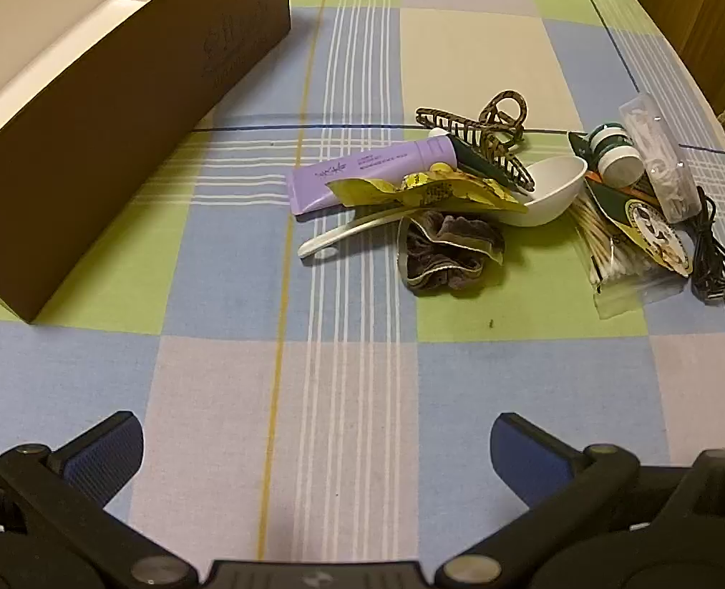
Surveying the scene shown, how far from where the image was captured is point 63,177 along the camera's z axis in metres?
0.274

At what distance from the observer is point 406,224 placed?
1.020 ft

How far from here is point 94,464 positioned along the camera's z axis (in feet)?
0.332

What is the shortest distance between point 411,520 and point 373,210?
0.186m

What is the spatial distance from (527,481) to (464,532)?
145 millimetres

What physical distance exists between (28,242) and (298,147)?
196 millimetres

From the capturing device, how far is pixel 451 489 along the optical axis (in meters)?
0.251

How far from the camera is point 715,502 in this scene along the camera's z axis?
0.078 m

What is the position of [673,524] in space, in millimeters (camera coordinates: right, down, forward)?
(47, 34, 64)

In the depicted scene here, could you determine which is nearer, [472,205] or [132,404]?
[132,404]

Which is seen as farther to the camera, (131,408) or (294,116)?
(294,116)

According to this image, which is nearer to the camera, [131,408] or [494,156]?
[131,408]

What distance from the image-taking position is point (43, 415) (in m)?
0.264

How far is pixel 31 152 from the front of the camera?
242 mm

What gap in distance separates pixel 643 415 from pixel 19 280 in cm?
37.2

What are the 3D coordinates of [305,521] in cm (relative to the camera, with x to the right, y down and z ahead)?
(-2.6, 11.0, 24.2)

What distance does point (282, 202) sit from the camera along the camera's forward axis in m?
0.344

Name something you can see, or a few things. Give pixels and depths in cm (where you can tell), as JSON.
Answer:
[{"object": "purple tube", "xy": [373, 162], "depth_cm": 34.1}, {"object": "checked tablecloth", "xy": [212, 375], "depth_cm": 28.1}, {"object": "yellow snack wrapper", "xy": [419, 189], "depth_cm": 29.8}, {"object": "brown cardboard box", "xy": [98, 133], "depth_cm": 28.7}, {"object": "dark scrunchie", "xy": [445, 255], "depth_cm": 29.8}, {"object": "white spoon", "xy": [534, 197]}]
